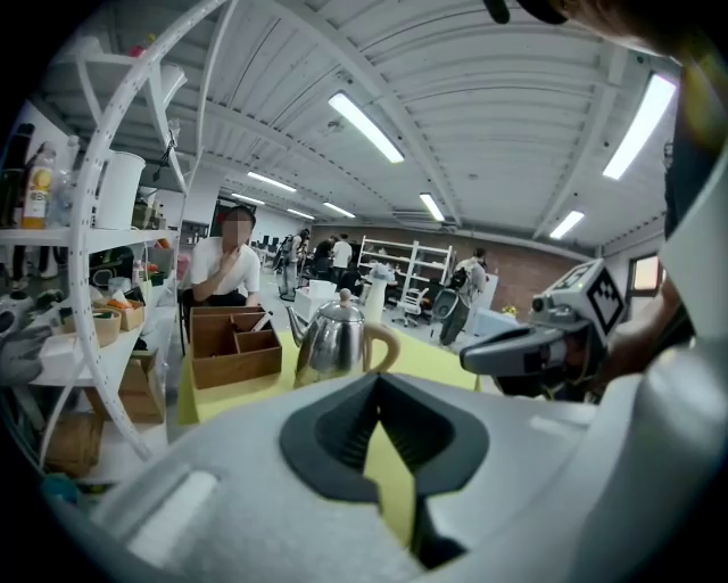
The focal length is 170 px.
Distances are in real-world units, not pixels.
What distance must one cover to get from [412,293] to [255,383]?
15.388 ft

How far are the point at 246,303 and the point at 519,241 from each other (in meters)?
5.33

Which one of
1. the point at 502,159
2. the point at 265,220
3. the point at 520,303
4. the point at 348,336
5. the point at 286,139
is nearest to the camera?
the point at 348,336

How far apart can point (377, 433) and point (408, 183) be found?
3.94m

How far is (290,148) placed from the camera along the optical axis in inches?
89.46

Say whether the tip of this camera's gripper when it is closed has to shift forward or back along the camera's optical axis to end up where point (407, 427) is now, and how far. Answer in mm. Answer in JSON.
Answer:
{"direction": "back", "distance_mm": 36}

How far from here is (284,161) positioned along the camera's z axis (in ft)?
9.78

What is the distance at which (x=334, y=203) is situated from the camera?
5.06m

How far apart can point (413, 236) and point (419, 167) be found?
8.467 ft

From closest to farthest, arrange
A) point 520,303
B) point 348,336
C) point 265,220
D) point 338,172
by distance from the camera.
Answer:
point 348,336 → point 338,172 → point 520,303 → point 265,220

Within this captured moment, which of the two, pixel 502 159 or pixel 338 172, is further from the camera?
pixel 338 172

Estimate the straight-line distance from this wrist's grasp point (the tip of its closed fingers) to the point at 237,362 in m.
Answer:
0.34

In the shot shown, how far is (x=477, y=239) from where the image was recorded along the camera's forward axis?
4179 millimetres

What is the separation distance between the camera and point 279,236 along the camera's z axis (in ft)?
17.07

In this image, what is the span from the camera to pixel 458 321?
244.0 centimetres

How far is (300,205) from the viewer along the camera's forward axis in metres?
5.20

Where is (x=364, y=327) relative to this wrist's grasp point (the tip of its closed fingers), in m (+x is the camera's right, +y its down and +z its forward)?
(-0.023, 0.025, 0.230)

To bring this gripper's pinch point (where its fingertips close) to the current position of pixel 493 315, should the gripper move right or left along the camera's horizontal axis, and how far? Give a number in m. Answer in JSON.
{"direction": "right", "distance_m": 1.645}

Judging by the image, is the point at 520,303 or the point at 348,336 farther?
the point at 520,303

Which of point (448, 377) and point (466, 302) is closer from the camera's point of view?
point (448, 377)

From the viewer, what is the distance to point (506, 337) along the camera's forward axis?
173mm

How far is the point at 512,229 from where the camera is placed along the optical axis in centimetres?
358.7

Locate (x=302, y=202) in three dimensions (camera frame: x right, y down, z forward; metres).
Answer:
(-2.303, -2.846, 5.075)

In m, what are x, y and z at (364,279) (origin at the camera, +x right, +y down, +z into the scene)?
(-0.204, -0.248, 4.731)

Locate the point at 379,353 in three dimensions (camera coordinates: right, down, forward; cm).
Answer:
(2.7, 23.5, 59.5)

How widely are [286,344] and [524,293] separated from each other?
16.898ft

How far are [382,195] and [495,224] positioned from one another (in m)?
3.07
